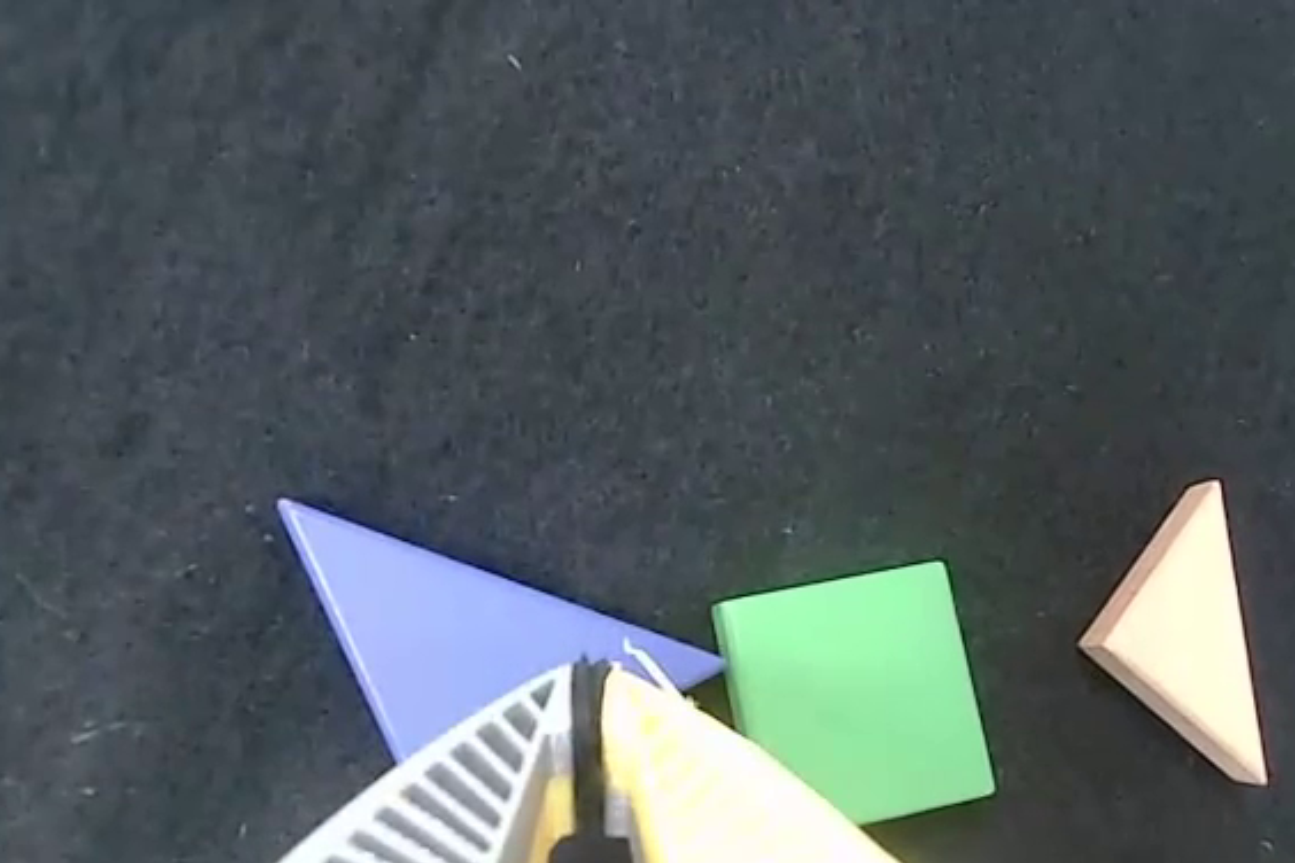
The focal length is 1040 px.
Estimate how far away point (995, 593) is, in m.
0.166
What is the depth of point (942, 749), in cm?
15.1
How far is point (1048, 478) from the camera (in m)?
0.170
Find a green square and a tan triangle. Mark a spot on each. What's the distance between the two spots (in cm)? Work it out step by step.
Green square: at (853, 685), depth ≈ 15.0 cm
Tan triangle: at (1185, 632), depth ≈ 16.2 cm
Difference across the image ≈ 5.4 cm
Depth difference = 16.2 − 15.0 = 1.2 cm
Total distance = √(difference across the image² + depth difference²) = √(5.4² + 1.2²) = 5.5 cm
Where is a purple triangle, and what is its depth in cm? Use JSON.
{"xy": [428, 625], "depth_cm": 14.2}
